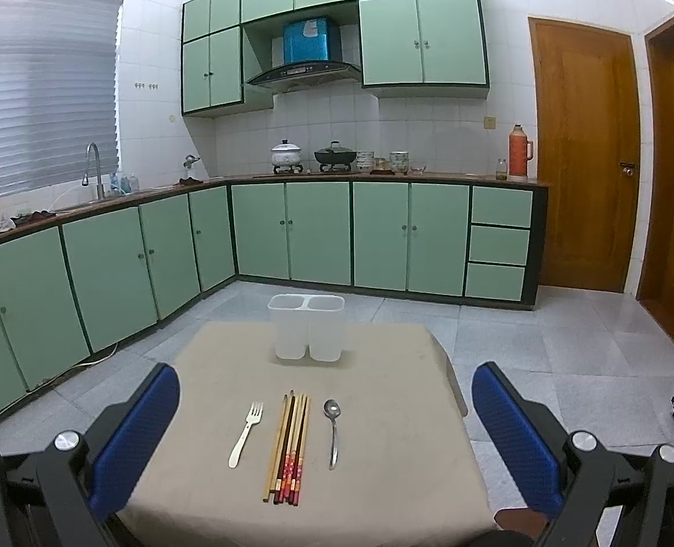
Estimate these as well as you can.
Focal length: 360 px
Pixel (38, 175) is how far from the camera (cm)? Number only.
150.5
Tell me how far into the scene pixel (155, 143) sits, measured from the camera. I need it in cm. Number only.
236.2
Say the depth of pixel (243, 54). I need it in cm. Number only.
223.9
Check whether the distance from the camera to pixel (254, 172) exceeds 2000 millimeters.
Yep
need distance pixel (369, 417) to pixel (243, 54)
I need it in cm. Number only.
263.0
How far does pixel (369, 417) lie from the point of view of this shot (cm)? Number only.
56.5
